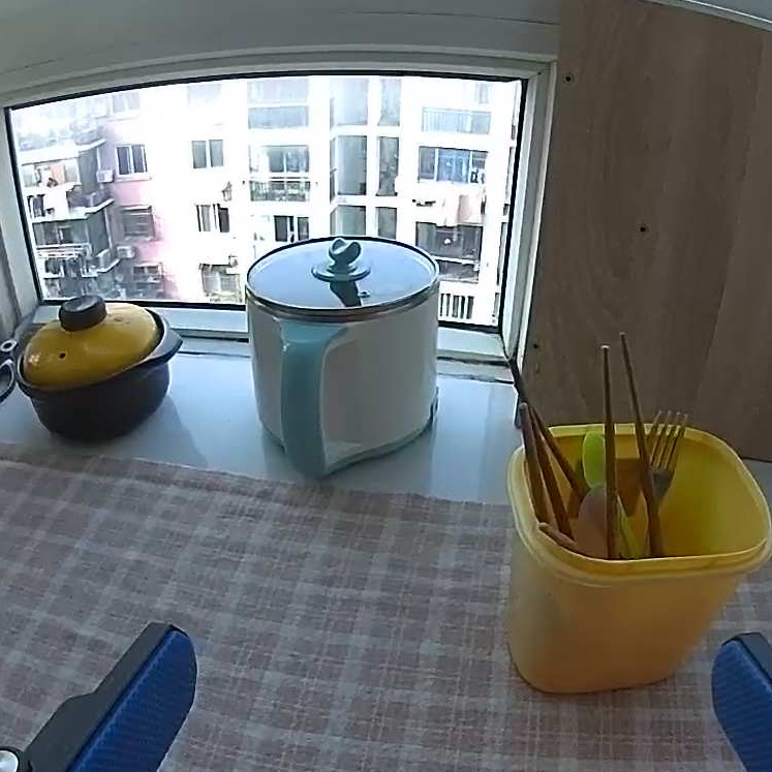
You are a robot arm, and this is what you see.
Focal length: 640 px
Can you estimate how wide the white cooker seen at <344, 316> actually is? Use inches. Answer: Looks like 6.2in.
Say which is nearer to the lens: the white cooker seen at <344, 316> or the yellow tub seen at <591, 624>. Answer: The yellow tub.
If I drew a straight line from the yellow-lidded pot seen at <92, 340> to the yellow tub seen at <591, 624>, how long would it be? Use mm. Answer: They're about 498mm apart.
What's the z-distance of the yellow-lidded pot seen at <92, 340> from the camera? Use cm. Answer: The camera is 52.7cm from the yellow-lidded pot seen at <92, 340>.
